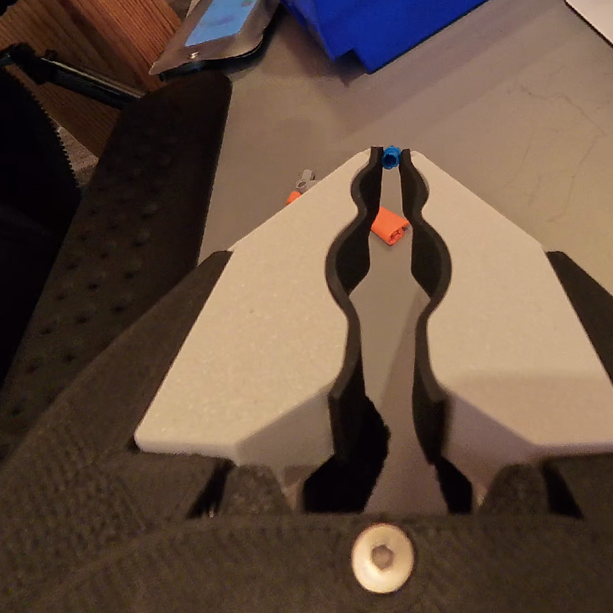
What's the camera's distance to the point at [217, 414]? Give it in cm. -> 7.4
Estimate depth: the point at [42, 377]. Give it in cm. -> 29.4
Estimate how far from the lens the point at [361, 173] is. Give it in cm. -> 11.5
